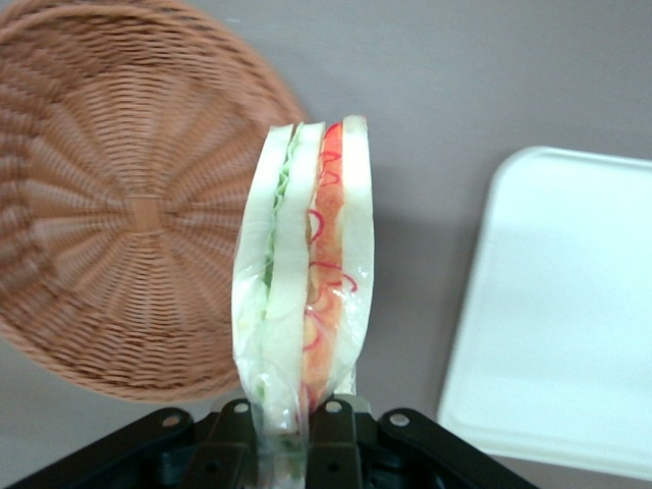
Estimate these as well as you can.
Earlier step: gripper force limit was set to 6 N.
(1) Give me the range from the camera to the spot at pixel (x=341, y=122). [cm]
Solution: 17.6 cm
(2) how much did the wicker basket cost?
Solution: can't tell from the photo
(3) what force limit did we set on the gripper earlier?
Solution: 6 N
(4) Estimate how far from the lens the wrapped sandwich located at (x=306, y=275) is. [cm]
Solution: 13.6 cm
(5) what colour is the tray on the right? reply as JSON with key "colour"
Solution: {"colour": "white"}
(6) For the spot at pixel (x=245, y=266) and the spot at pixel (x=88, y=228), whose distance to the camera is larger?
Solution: The spot at pixel (x=88, y=228)
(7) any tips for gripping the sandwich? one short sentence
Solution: Squeeze gently so the soft bread and filling don't get crushed.
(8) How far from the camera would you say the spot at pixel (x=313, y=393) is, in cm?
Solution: 12.4 cm
